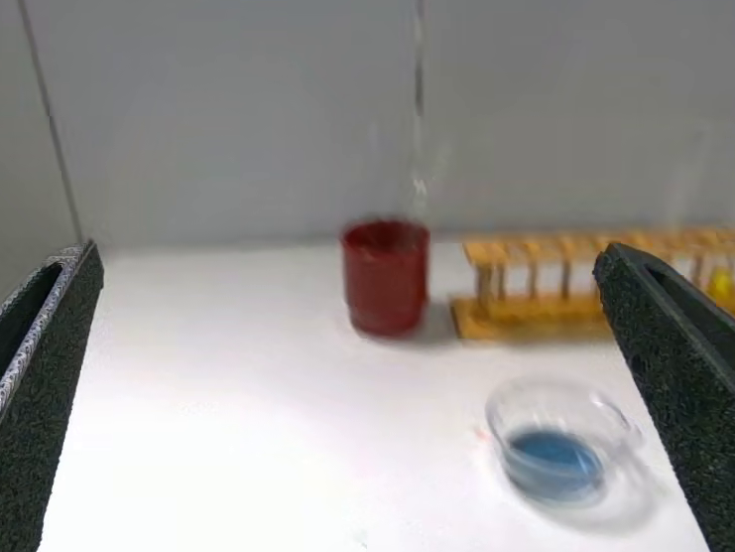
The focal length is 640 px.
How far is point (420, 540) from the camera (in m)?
0.387
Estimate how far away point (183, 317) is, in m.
0.629
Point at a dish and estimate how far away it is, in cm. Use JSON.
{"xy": [592, 406], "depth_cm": 46.7}
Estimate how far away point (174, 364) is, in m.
0.561
